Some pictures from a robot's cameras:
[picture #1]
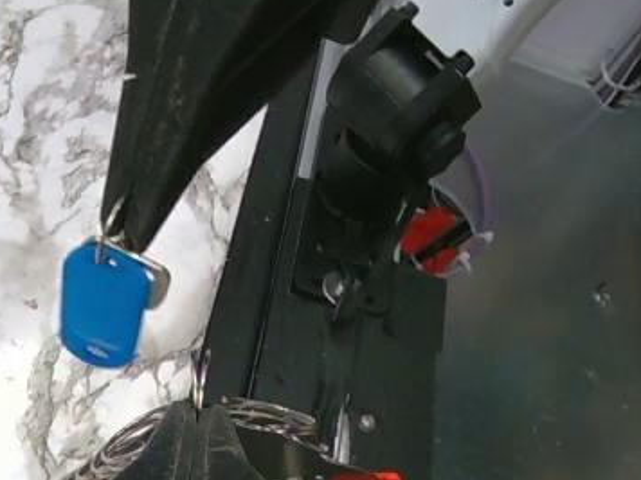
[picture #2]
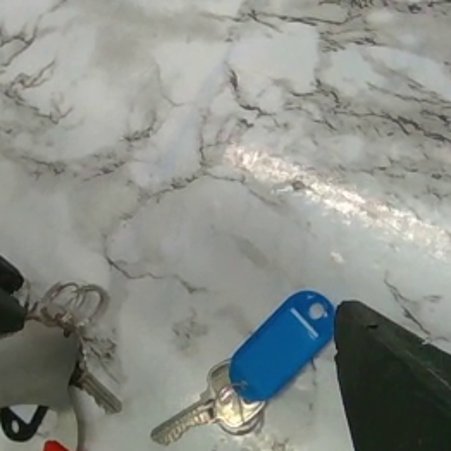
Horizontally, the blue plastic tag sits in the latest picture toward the right.
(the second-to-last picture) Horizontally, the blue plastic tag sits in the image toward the left.
